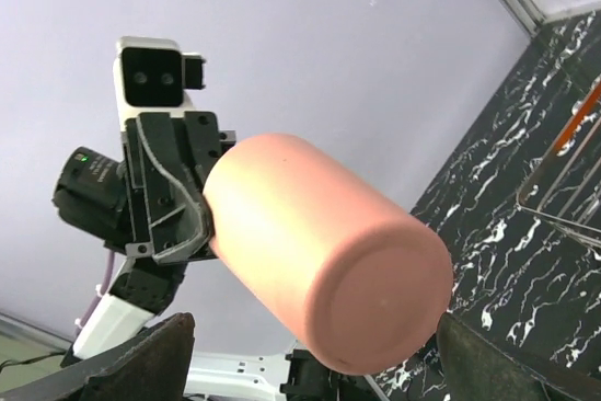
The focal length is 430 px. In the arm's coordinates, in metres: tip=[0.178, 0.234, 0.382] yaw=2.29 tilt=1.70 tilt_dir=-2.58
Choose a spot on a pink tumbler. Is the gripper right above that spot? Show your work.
Pink tumbler: at (353, 274)
Spot straight below the gripper: (320, 324)
Gap right in the picture ≈ 0.019 m
Gap up in the picture ≈ 0.009 m
Picture right, in the arm's axes = (cos(yaw), sin(yaw)) = (cos(2.29), sin(2.29)) = (-0.659, 0.752)
Picture up, in the arm's axes = (-sin(yaw), cos(yaw)) = (-0.752, -0.659)
Move = gap right · picture right + gap up · picture up = 0.019 · (-0.659, 0.752) + 0.009 · (-0.752, -0.659) = (-0.019, 0.008) m
New position = tip + move = (0.178, 0.234) + (-0.019, 0.008) = (0.159, 0.242) m
Length of the move = √((-0.019)² + 0.008²) = 0.021 m
Lined up (within 0.02 m)? 0.021 ≥ 0.02, so no
